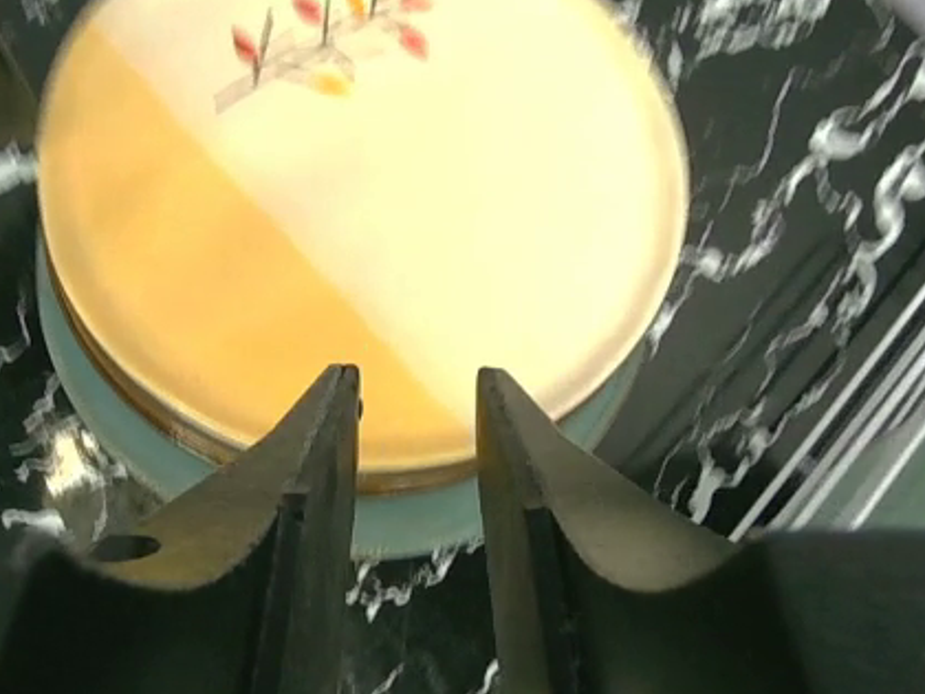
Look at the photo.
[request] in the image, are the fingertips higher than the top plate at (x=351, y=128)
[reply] No.
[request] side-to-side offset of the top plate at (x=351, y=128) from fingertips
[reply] Left by 2.2 cm.
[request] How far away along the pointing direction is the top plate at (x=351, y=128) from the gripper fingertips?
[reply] Approx. 14.0 cm.
